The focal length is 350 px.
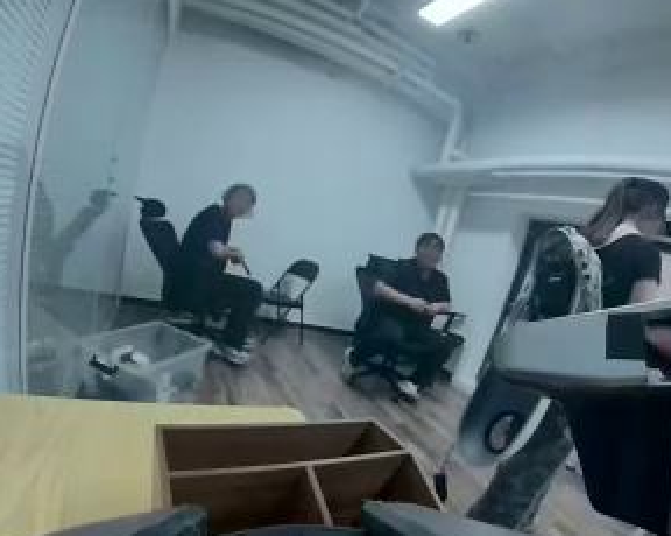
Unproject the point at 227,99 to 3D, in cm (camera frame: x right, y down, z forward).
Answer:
(-86.2, -143.8, 279.0)

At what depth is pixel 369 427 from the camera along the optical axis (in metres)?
0.299

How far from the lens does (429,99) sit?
3375 mm

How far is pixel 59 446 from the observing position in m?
0.278

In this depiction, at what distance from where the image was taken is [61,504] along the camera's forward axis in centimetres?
20.8

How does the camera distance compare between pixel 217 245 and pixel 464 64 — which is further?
pixel 464 64

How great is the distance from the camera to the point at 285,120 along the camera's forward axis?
9.961ft

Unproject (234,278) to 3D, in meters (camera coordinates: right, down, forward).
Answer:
(-0.678, 0.061, 2.307)

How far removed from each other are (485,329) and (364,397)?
5.064 feet

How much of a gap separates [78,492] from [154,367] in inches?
57.51

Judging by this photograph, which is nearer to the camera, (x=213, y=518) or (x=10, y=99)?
(x=213, y=518)

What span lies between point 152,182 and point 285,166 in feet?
3.721

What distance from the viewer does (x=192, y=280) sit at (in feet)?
7.203

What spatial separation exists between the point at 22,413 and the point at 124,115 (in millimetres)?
1803

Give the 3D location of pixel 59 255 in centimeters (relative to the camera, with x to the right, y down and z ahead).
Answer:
(-93.8, -7.7, 100.4)

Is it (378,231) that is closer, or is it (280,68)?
(280,68)

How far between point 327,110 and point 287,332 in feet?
6.918

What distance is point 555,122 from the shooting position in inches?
106.92

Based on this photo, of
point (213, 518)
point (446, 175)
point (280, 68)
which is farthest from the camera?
point (446, 175)

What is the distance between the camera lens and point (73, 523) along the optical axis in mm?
196

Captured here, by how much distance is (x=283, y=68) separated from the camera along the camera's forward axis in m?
2.972

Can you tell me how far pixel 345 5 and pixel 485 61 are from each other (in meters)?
1.434

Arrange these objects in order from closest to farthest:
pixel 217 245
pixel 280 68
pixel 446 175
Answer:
pixel 217 245
pixel 280 68
pixel 446 175
